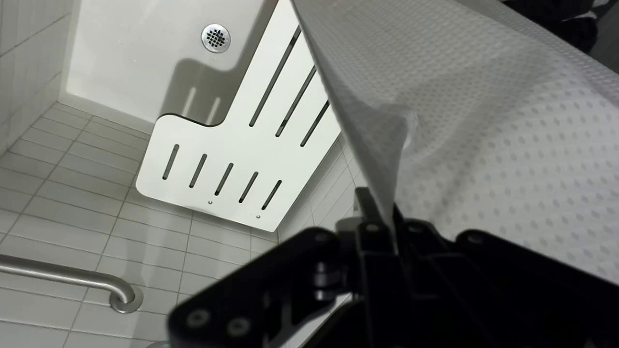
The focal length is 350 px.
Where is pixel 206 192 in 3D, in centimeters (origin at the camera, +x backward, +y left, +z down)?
(-125.8, 36.7, 6.6)

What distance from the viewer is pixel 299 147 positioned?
118.5 centimetres

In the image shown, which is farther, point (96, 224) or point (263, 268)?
point (96, 224)

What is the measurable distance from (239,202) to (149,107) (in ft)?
2.133

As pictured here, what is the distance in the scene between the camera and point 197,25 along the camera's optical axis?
4.547ft

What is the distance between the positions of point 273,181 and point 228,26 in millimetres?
655

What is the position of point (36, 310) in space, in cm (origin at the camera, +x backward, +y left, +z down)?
(-87.1, 67.0, 33.4)

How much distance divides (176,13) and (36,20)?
0.466 metres

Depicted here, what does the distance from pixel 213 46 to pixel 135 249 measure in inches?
32.98

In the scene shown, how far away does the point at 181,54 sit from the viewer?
1.442m

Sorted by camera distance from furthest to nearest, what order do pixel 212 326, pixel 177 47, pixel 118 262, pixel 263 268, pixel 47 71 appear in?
pixel 177 47, pixel 47 71, pixel 118 262, pixel 263 268, pixel 212 326

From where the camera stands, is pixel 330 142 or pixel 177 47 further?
pixel 177 47

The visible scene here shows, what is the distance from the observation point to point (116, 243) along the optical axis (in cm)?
109.8

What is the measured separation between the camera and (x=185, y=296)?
1.083 metres

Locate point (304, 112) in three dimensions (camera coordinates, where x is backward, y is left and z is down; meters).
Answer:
(-1.111, 0.016, -0.192)

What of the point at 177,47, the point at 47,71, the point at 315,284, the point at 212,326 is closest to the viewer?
the point at 212,326

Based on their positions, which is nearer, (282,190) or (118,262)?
(118,262)

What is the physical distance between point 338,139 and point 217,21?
0.677 meters

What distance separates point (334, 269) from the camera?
0.120 metres

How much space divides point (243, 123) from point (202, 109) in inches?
23.02

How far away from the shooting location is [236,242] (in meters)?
1.330

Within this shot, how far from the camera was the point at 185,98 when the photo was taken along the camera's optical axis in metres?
1.559

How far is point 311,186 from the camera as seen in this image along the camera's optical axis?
132.8 cm
